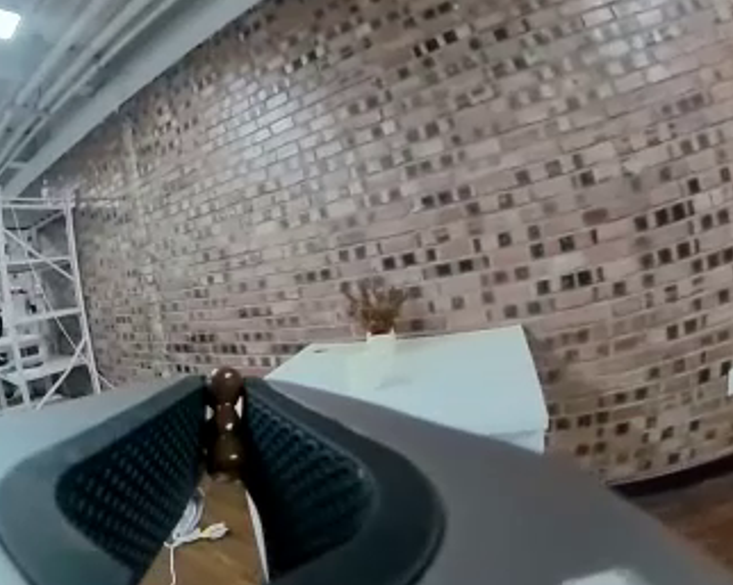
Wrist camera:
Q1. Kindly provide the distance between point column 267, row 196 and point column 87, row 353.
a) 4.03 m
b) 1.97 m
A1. b

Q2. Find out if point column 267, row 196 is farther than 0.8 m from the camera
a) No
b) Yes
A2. b

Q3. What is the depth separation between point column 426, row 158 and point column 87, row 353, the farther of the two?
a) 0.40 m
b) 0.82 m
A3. b

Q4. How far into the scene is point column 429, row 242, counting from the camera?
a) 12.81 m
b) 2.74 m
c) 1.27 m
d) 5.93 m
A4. c

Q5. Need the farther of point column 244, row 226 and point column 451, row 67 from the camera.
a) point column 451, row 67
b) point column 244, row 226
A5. b

